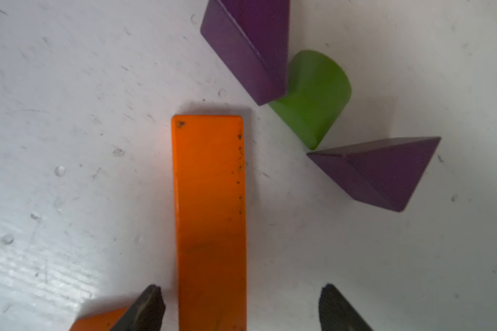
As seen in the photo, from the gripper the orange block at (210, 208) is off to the left.
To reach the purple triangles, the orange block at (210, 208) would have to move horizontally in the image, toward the right.
